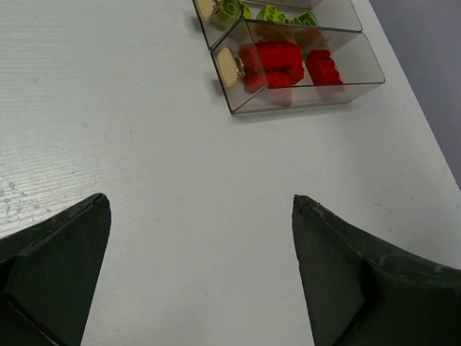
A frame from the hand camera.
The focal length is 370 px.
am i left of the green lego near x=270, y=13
Yep.

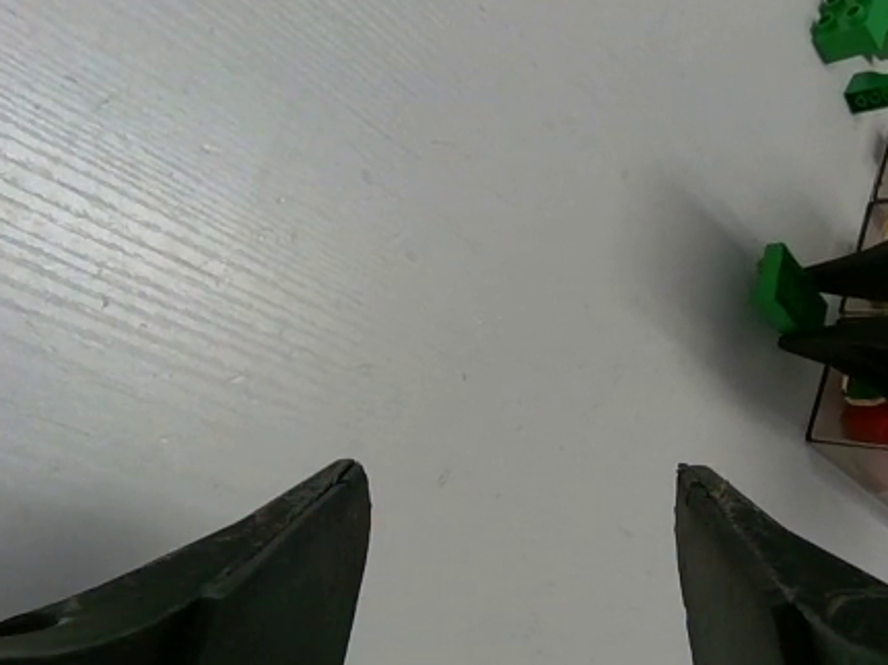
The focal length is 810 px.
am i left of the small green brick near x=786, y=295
Yep.

